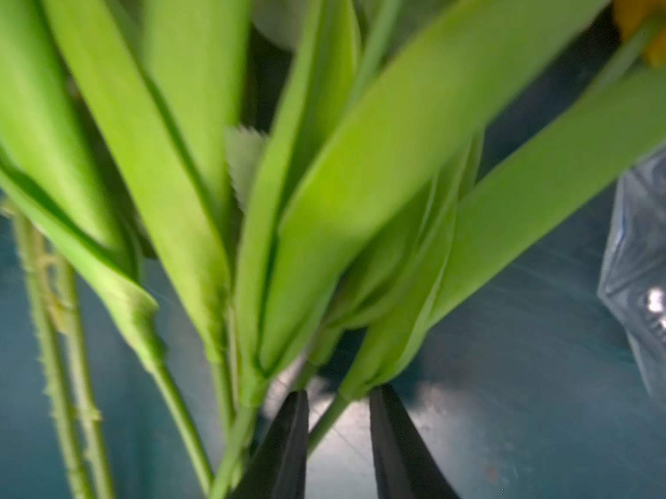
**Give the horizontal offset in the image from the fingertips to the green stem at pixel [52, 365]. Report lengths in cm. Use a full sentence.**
In the left-right direction, the green stem at pixel [52, 365] is displaced from the claw by 11.1 cm to the left.

